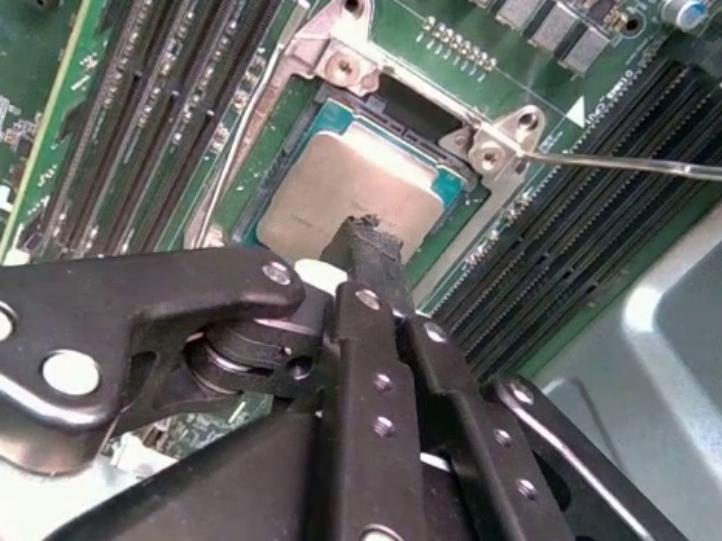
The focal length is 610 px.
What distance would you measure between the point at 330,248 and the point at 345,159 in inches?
0.94

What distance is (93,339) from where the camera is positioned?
71mm

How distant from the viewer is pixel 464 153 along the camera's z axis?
6.78 inches

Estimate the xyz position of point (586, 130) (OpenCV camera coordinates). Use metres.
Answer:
(0.061, -0.038, 0.173)

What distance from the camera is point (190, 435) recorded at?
23.1 cm

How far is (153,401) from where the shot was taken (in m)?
0.100

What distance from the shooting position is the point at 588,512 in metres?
0.106

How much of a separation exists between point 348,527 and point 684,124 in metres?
0.156

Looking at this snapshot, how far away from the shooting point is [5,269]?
2.90 inches

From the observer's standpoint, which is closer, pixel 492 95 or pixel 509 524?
pixel 509 524

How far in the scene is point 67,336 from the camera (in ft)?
0.228

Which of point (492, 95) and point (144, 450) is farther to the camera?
point (144, 450)

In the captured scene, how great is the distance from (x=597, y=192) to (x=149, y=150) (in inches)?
4.95

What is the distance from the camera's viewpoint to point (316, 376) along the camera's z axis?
0.101 meters

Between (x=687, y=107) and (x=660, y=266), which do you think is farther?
(x=660, y=266)

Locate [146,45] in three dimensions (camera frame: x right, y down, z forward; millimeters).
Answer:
(-54, -57, 152)

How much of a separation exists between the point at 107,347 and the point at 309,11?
0.111 m
